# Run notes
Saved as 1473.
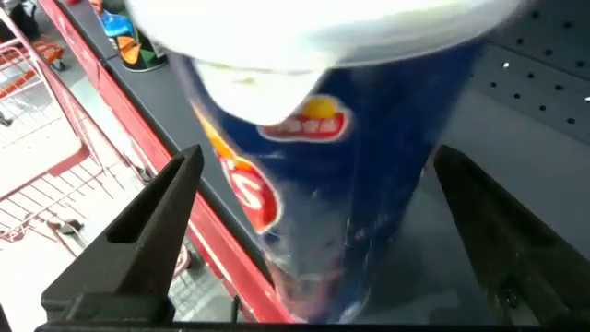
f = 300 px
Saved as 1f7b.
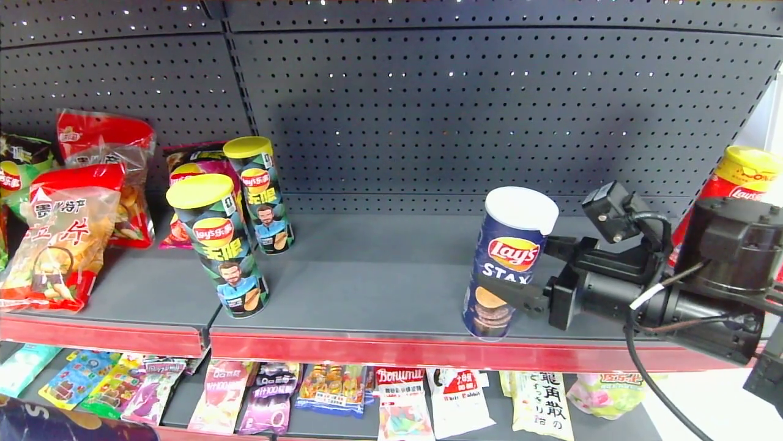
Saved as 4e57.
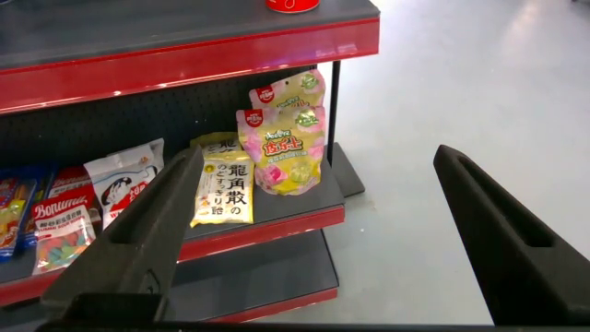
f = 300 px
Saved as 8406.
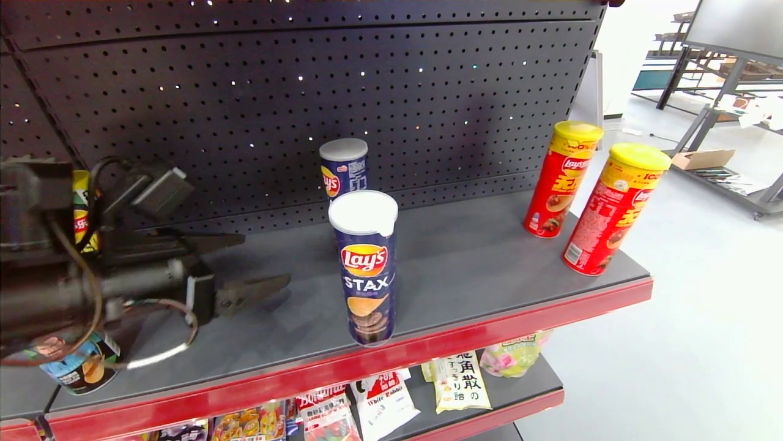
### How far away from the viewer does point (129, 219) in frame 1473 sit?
~3.3 inches.

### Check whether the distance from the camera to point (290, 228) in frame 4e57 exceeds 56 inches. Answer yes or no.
No.

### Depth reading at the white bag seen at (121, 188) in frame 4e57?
~25.8 inches.

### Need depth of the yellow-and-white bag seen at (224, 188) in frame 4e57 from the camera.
~26.7 inches.

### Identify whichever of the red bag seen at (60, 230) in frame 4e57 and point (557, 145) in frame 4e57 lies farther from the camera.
Point (557, 145) in frame 4e57.

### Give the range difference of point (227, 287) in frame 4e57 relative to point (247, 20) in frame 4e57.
~24.5 inches.

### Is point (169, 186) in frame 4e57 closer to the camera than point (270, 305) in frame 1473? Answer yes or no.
Yes.

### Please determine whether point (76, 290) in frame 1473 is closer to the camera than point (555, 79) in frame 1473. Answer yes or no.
Yes.

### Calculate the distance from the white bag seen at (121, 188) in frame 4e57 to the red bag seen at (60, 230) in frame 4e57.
~5.4 inches.

